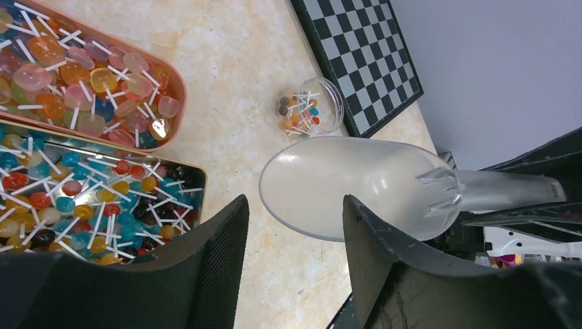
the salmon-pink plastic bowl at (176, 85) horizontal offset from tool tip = left by 13 cm
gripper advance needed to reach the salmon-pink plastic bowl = 19 cm
